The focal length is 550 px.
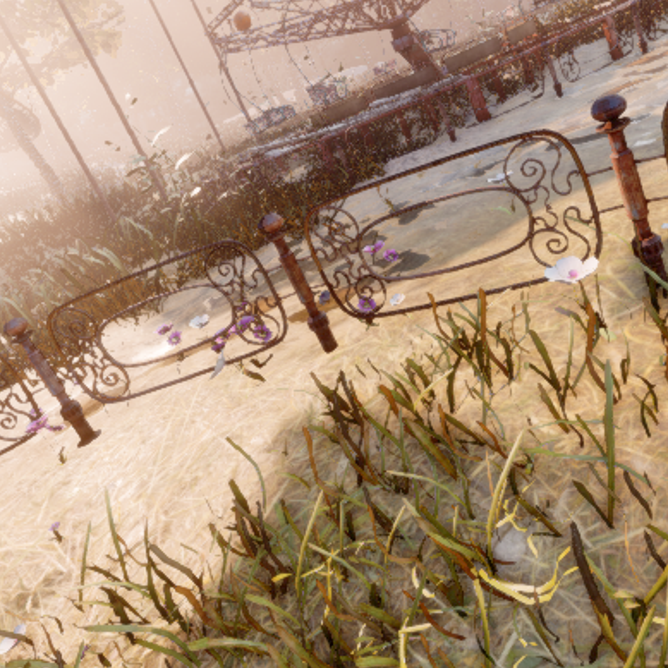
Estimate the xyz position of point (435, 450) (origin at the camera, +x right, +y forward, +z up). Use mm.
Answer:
(398, 2196, -433)

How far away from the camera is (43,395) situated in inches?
235

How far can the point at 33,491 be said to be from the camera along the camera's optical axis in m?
3.94

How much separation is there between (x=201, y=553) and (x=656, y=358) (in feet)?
7.19

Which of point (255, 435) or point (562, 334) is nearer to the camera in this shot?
point (562, 334)

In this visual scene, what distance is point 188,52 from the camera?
62.4 meters

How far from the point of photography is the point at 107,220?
64.9 ft

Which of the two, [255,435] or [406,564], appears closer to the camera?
[406,564]

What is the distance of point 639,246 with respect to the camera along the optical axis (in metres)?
2.40

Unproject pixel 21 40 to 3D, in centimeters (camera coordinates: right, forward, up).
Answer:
(-1436, 2426, 1358)

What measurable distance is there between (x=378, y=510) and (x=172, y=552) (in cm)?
119

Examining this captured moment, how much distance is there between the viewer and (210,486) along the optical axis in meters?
3.09

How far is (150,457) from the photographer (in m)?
3.68

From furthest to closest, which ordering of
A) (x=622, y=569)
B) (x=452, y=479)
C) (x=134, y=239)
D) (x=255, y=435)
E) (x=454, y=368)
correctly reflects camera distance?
(x=134, y=239), (x=255, y=435), (x=454, y=368), (x=452, y=479), (x=622, y=569)

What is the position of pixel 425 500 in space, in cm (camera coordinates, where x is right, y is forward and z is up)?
(37, 230, -64)

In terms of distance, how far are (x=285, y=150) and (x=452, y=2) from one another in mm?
74227

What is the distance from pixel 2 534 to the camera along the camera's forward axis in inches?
142

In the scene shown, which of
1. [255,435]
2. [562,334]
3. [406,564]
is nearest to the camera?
[406,564]

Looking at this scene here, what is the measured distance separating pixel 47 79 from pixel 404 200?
35.8 meters

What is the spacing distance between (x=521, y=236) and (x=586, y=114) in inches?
157

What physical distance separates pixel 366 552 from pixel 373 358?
1.32 m

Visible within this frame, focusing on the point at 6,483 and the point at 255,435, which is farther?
the point at 6,483

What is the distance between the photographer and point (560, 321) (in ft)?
9.24
